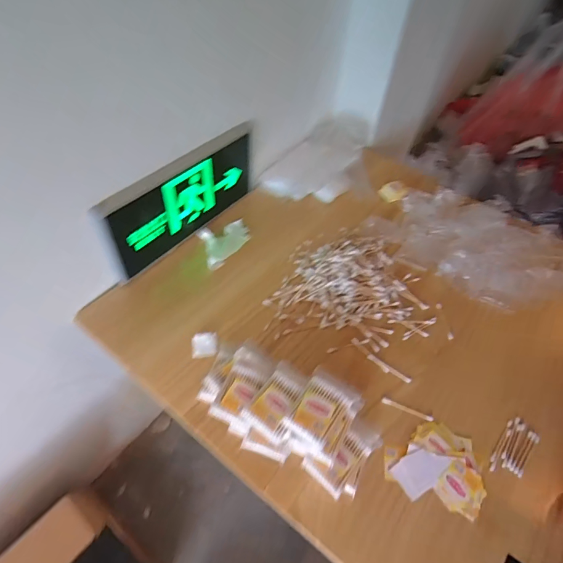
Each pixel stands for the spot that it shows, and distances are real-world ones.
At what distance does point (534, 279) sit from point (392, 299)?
30.1cm

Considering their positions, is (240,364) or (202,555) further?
(202,555)

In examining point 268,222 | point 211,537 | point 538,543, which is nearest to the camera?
point 538,543

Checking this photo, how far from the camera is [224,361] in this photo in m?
0.543

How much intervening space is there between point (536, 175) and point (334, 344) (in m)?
1.427

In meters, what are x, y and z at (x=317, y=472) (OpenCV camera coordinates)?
(0.043, 0.230, 0.448)

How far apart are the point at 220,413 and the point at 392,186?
0.666 m

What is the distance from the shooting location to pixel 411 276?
713 mm

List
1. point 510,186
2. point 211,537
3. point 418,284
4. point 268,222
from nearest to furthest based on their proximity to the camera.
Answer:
point 418,284 → point 268,222 → point 211,537 → point 510,186

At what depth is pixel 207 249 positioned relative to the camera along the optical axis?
0.715m

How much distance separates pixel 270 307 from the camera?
63.5cm

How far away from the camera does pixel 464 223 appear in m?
0.801

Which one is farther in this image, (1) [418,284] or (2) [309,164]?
(2) [309,164]

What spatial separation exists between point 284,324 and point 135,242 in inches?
10.83

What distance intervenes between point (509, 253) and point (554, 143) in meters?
1.209

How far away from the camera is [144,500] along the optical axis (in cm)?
90.6

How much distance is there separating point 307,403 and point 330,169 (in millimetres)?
681

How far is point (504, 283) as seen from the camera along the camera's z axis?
27.71 inches

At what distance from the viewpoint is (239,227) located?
0.746 meters

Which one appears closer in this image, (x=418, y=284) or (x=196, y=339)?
(x=196, y=339)

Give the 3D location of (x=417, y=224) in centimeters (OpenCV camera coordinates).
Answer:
(29.4, -12.3, 80.3)

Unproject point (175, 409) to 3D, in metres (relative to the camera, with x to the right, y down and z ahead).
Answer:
(-0.145, 0.176, 0.510)

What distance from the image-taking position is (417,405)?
560 millimetres
